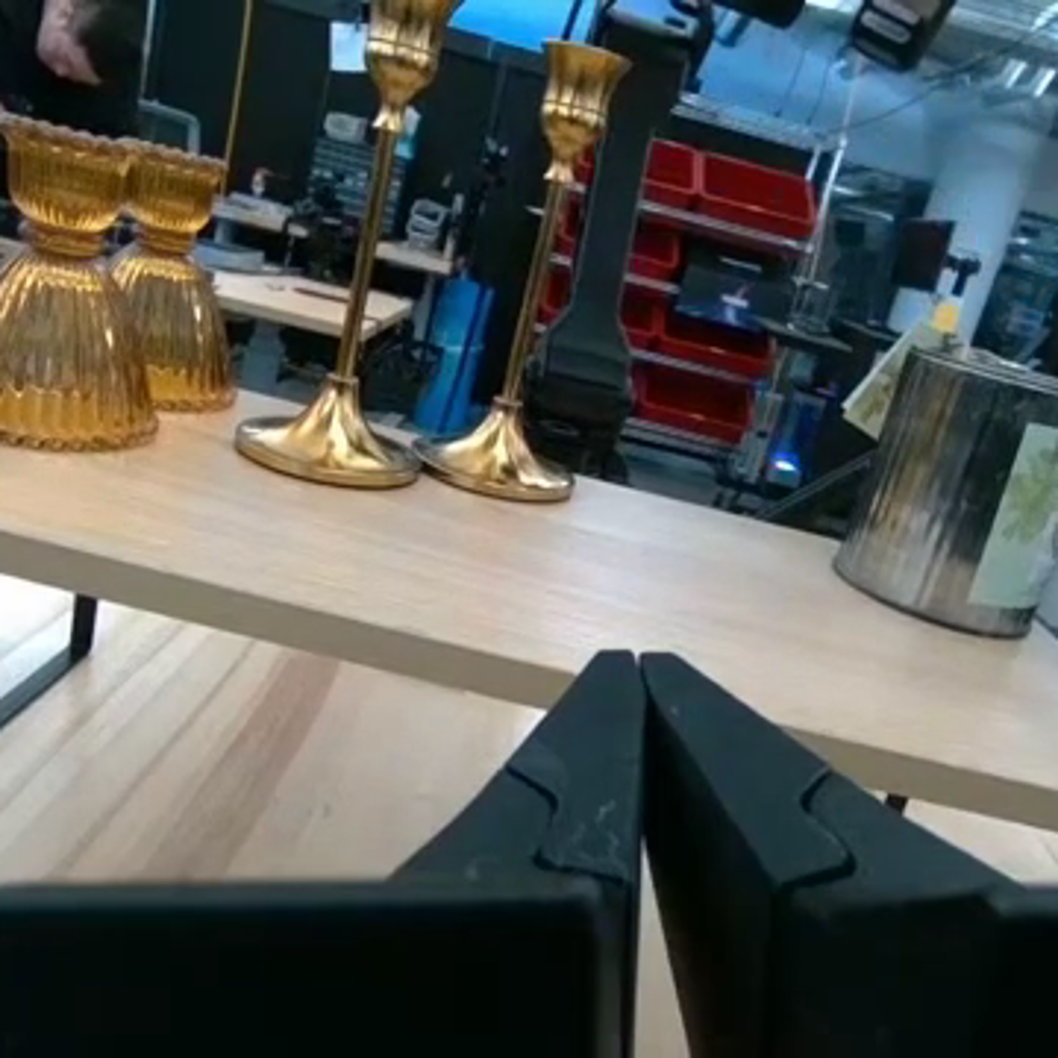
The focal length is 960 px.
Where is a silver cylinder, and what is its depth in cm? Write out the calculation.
Location: (994, 439)
Edges: (929, 619), (1017, 369)
Size in the image = √((1017 - 929)² + (619 - 369)²) = 265 px
Real size ≈ 9.2 cm
Distance = focal length × real size / size in the image = 960 × 9.2 / 265 = 33.3 cm
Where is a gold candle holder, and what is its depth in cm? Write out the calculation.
Location: (39, 377)
Edges: (31, 445), (114, 142)
Size in the image = √((114 - 31)² + (445 - 142)²) = 314 px
Real size ≈ 9.7 cm
Distance = focal length × real size / size in the image = 960 × 9.7 / 314 = 29.7 cm
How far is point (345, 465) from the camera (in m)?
0.33
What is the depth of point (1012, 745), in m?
0.26
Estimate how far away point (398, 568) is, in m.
0.27
